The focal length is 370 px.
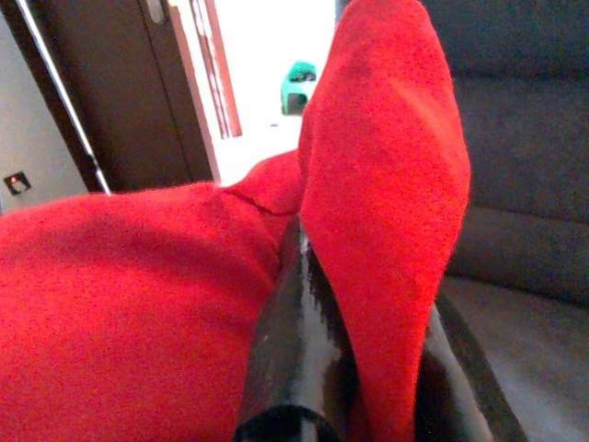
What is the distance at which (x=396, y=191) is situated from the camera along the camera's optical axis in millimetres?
57

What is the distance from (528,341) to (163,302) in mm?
536

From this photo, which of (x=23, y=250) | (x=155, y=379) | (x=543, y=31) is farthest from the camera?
(x=543, y=31)

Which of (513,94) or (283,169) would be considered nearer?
(283,169)

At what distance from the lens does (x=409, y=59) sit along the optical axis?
2.66 inches

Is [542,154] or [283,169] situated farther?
[542,154]

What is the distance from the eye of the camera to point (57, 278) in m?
0.09

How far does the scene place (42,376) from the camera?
7.7 cm

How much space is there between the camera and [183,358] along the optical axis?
80 mm

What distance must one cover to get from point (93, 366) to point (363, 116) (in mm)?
75

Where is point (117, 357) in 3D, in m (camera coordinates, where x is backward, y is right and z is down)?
(-0.080, -0.039, 0.031)

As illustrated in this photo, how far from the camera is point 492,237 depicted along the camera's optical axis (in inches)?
21.73

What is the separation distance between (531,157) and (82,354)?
57.9cm

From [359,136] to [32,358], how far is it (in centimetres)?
8.2

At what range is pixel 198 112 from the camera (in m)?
1.10

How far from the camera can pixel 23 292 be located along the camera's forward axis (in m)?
0.09

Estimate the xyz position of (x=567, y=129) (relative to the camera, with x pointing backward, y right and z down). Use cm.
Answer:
(-48.6, 36.1, -11.2)

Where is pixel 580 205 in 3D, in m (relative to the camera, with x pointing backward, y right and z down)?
(-0.494, 0.384, -0.011)

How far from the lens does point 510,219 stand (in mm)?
537

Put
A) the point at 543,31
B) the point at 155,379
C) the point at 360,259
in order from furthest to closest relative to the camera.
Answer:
1. the point at 543,31
2. the point at 155,379
3. the point at 360,259

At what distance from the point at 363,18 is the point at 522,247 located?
0.57m

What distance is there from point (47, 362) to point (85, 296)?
1.6cm
